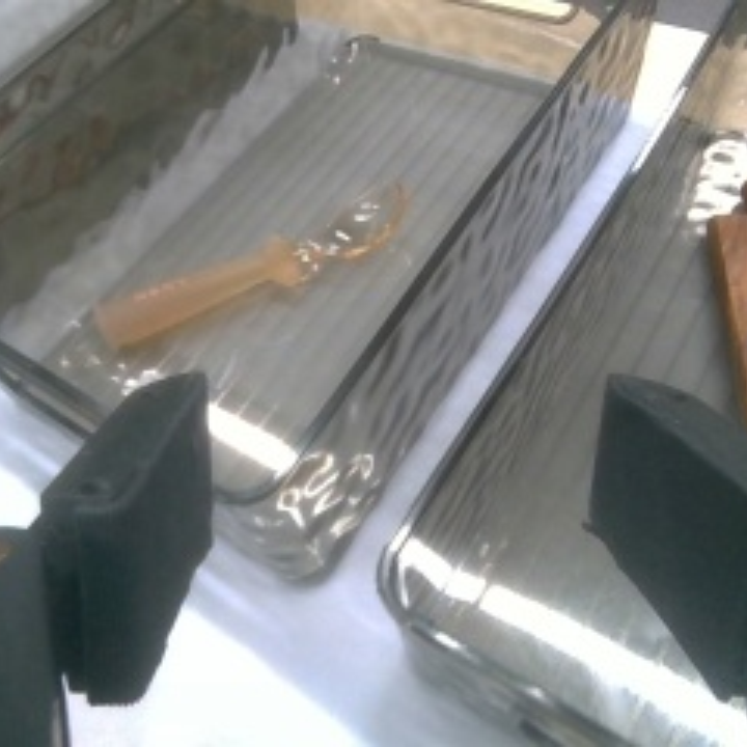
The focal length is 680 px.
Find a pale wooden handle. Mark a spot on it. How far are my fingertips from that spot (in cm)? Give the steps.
Where the fingertips would meet: at (395, 413), depth: about 11.2 cm
Pale wooden handle: at (138, 315), depth: about 26.0 cm
Ahead = object depth - fingertip depth = 26.0 - 11.2 = 14.8 cm
Right of the fingertips: about -8.7 cm
Down from the fingertips: about -2.9 cm
Distance = sqrt(ahead^2 + right^2 + down^2) = sqrt(14.8^2 + (-8.7)^2 + (-2.9)^2) = 17.4 cm
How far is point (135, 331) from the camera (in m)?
0.262
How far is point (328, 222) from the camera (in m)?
0.292
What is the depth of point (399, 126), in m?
0.320
